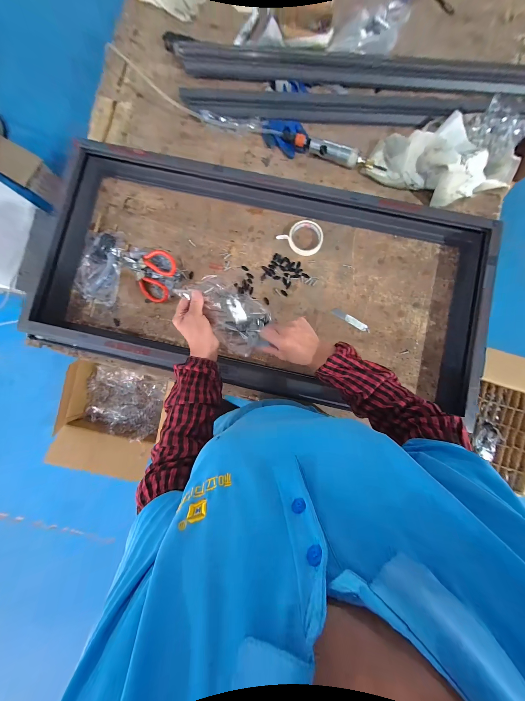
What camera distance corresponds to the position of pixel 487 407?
3.983 ft

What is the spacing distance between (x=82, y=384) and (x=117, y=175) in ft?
3.498

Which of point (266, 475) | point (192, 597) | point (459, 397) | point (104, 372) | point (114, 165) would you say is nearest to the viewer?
point (192, 597)

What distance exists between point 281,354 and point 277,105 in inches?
30.37

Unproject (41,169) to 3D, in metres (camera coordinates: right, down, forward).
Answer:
(-1.267, -1.040, 1.285)

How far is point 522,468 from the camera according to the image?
1177mm

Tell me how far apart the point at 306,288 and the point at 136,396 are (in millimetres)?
1127

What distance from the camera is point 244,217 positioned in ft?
2.054

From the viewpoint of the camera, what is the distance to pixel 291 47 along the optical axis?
0.641 metres

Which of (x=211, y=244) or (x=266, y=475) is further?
(x=211, y=244)

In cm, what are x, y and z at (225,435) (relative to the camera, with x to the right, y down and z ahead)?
(-5.0, 11.4, 30.1)

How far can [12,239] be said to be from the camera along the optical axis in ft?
4.199

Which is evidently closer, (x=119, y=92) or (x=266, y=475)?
(x=266, y=475)

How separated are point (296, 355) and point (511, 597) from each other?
13.30 inches

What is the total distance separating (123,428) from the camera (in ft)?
4.111

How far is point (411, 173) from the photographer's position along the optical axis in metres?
0.594

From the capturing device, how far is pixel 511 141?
58.1 cm

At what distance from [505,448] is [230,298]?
1574 millimetres

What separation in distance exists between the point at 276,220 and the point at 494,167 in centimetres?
56.3

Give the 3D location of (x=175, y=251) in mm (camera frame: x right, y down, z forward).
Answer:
(-241, -275, 623)

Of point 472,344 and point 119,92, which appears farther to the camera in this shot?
point 119,92

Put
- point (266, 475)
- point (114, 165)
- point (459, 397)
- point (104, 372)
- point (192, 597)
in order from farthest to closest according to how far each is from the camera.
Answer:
point (104, 372) → point (114, 165) → point (459, 397) → point (266, 475) → point (192, 597)

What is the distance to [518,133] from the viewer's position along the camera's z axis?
1.899 ft
